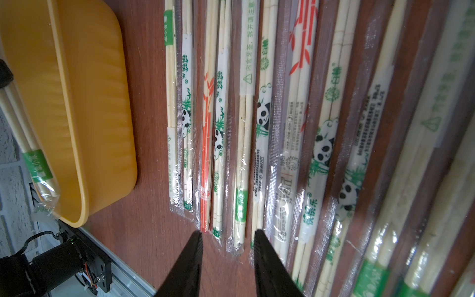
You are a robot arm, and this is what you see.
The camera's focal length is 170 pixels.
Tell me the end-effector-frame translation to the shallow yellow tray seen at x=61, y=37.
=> left: 0.132 m / up: 0.101 m / forward: 0.085 m
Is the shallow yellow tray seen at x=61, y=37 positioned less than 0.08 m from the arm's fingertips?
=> no
